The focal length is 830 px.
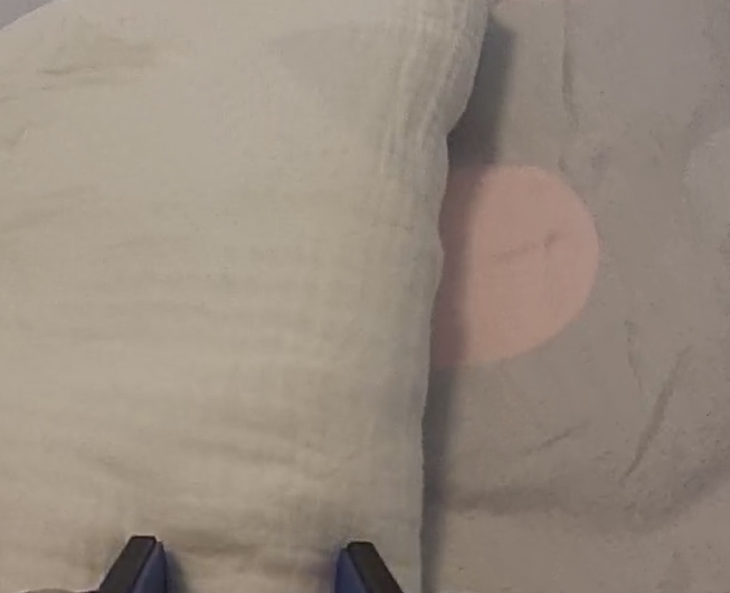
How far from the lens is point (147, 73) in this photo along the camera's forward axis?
0.208 metres

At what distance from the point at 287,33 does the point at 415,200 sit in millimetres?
64

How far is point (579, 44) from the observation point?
10.66 inches

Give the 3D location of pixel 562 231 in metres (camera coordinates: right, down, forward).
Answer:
(0.056, -0.019, 0.232)

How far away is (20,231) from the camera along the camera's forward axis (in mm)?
185

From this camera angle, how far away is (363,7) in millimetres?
202

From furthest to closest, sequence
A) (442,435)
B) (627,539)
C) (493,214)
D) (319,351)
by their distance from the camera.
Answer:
(493,214) > (442,435) > (627,539) > (319,351)

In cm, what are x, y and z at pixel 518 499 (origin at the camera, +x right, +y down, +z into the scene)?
(3.7, 4.7, 19.2)

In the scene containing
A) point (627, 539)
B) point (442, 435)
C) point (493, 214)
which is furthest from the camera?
point (493, 214)

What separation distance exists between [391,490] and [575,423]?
2.92 inches

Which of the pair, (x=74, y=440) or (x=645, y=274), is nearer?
(x=74, y=440)

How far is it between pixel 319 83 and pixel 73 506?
105 mm

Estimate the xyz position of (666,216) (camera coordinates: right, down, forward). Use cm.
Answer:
(8.6, -2.3, 22.7)

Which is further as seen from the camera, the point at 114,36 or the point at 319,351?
the point at 114,36

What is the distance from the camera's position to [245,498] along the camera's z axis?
0.134m

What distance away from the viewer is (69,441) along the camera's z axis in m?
0.148

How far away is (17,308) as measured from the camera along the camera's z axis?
0.172 m

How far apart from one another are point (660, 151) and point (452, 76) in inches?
3.32

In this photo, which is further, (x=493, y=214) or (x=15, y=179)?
(x=493, y=214)

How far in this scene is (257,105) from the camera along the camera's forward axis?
18.6 centimetres

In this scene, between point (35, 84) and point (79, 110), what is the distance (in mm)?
32

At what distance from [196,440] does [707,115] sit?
7.47 inches

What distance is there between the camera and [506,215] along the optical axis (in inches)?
9.38
